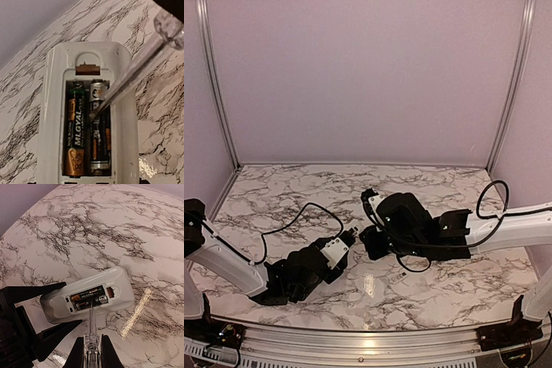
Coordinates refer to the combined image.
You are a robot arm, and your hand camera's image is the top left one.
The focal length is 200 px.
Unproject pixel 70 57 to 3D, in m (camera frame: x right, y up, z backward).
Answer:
(-0.011, 0.018, -0.107)

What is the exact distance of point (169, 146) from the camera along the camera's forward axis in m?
0.175

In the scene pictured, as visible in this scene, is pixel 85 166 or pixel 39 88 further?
pixel 39 88

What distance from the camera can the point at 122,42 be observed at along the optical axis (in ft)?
1.031

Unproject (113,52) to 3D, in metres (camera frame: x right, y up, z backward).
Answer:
(0.012, 0.021, -0.108)

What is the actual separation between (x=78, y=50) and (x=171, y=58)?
0.172 m

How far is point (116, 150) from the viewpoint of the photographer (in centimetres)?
8.7

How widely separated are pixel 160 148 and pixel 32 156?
0.531 feet

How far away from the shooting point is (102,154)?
8.9 cm

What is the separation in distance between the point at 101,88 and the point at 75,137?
2.7 cm

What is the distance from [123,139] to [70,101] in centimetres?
3.2

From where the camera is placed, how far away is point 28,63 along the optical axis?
446 millimetres

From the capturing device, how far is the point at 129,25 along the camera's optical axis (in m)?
0.336

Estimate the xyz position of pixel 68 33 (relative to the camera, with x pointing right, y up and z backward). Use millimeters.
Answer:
(-52, 130, -438)

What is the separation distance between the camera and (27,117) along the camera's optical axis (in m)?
0.313

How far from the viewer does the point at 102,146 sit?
90 mm

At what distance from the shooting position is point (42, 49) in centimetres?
45.4

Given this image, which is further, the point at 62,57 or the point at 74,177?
the point at 62,57

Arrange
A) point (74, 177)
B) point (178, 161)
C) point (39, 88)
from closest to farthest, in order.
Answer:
1. point (74, 177)
2. point (178, 161)
3. point (39, 88)

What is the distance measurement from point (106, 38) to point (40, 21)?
0.298m

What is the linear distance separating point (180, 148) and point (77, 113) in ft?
0.390

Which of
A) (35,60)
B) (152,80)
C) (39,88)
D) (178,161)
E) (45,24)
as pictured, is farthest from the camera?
(45,24)

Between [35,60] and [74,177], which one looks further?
[35,60]
